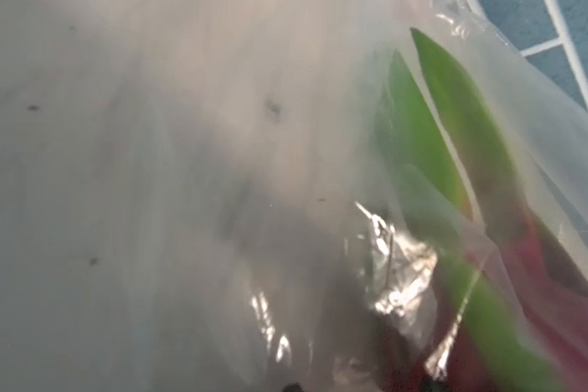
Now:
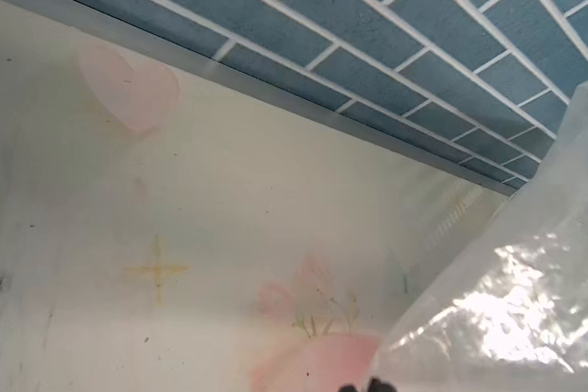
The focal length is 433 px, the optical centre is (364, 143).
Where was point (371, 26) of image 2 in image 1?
out of view
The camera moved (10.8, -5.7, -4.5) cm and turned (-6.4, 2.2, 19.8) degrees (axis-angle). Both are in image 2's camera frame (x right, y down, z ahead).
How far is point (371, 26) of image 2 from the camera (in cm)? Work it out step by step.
In image 1: out of view, so can't triangulate
Depth by eye ≈ 30.5 cm
